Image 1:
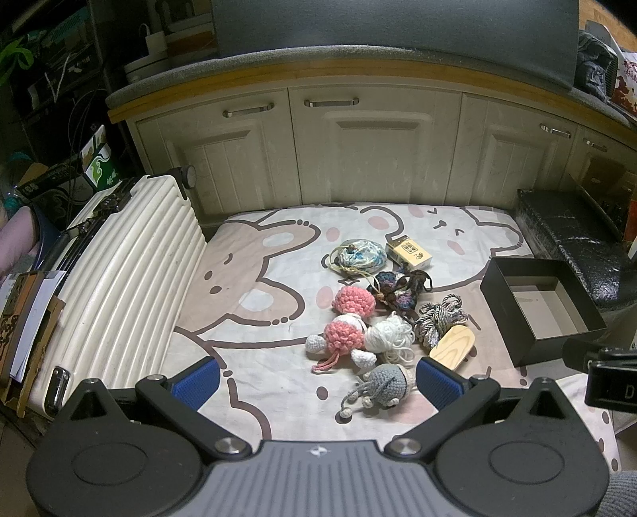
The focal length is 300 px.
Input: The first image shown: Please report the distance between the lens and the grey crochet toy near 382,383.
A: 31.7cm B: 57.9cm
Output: A
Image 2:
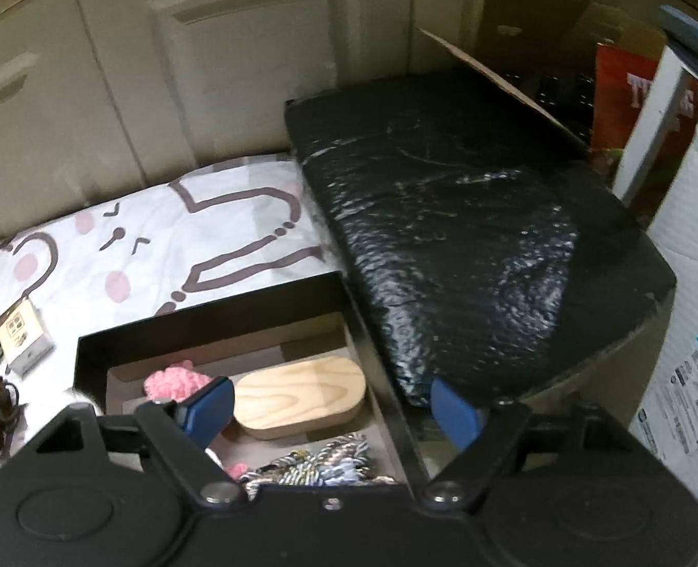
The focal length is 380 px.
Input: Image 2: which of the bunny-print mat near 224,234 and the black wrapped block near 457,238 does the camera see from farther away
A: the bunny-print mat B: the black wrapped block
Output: A
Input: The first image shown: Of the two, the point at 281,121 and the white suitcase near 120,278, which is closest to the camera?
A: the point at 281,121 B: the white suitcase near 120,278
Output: B
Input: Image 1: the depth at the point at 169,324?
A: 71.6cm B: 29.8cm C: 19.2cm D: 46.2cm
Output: D
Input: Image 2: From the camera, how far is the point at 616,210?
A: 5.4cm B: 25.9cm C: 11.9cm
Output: B
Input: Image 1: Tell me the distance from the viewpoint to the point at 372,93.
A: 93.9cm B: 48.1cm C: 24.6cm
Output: B
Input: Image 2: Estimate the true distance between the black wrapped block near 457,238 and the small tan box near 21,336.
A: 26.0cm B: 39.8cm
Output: B
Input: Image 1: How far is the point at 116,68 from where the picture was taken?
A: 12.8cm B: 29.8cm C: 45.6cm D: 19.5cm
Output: C
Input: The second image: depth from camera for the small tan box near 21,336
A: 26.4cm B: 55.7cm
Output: A
